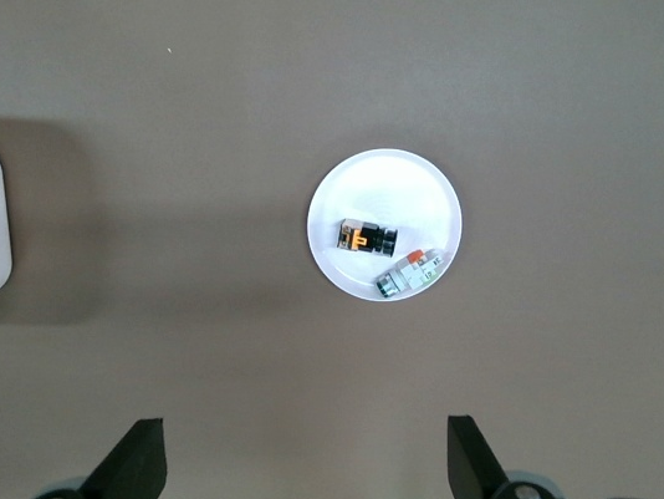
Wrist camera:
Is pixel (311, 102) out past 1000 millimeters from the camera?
no
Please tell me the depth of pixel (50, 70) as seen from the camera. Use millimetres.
Its depth is about 560 millimeters.
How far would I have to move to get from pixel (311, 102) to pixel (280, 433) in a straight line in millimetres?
Estimated: 435 millimeters.
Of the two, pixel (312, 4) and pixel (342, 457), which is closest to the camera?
The closer one is pixel (312, 4).
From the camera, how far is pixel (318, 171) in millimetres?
About 578 millimeters.
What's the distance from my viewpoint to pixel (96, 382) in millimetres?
That's 644 millimeters.
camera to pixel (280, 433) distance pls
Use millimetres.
It's roughly 655 millimeters from the lens.
